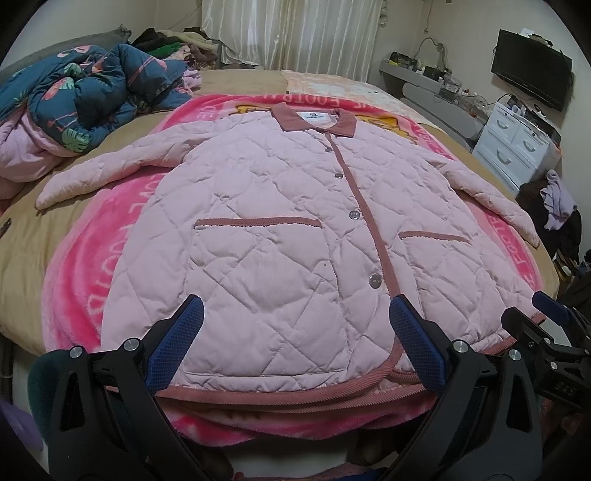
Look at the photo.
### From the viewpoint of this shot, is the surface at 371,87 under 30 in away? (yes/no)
no

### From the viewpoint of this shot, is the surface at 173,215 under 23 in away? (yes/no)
yes

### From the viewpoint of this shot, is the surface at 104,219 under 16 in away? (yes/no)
yes

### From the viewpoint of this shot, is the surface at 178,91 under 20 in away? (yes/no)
no

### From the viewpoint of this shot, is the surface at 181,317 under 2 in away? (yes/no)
no

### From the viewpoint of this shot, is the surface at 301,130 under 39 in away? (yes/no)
yes

